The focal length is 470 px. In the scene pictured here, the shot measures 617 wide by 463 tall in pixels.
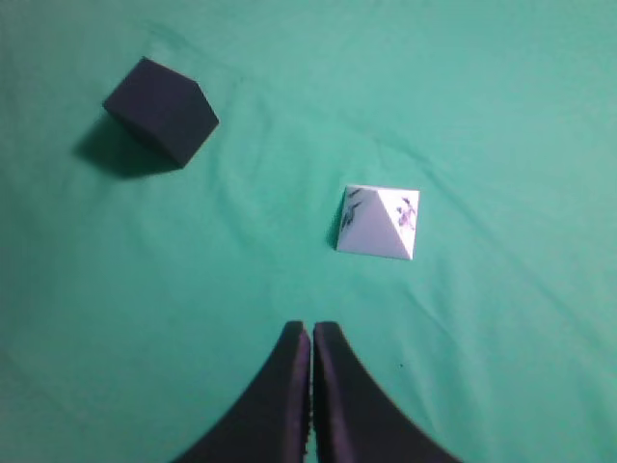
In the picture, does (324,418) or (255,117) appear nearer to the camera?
(324,418)

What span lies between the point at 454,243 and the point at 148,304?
0.253m

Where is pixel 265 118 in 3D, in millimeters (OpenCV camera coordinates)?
(-43, -90, 446)

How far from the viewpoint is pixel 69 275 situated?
405mm

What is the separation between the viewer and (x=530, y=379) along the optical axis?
342 millimetres

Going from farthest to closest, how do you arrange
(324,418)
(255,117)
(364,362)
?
(255,117) → (364,362) → (324,418)

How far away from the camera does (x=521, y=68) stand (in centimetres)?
42.7

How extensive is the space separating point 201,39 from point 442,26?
0.241 m

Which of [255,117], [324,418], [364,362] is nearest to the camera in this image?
[324,418]

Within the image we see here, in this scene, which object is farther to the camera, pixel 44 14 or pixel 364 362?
pixel 44 14

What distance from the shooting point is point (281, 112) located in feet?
1.463

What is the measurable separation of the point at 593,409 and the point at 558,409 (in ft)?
0.076

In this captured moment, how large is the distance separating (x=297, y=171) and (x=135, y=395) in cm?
22.2

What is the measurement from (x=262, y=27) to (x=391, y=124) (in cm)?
17.5

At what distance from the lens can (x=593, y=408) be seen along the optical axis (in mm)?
331

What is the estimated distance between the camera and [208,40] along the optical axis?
49.1cm

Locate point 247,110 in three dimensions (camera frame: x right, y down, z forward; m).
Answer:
(-0.061, -0.099, 0.452)

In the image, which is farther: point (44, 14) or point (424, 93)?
point (44, 14)

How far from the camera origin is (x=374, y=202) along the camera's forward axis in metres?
0.394

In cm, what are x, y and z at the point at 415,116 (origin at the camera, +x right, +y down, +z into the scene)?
(9.4, -8.8, 42.5)

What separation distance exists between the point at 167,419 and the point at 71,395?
0.255 feet

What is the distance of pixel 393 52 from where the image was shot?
0.453 m

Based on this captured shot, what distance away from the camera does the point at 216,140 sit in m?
0.442
